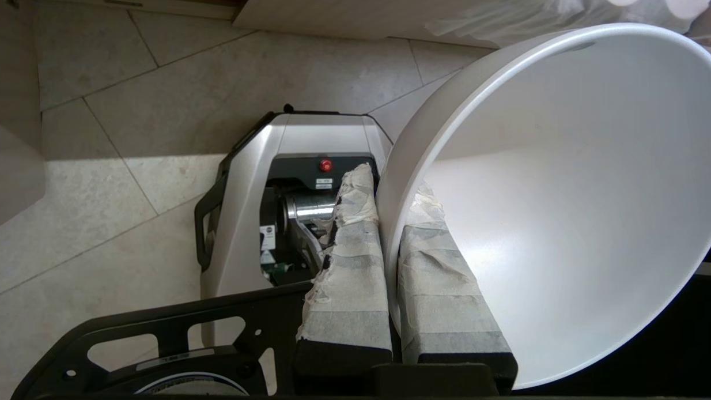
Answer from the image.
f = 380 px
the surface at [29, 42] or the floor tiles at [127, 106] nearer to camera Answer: the surface at [29, 42]
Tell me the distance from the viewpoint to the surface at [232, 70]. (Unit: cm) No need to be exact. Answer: 99 cm
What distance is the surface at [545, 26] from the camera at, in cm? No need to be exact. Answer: 91 cm
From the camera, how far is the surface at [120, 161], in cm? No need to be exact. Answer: 92 cm
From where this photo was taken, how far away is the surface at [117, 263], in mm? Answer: 964 mm
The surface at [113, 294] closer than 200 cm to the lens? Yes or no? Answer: yes
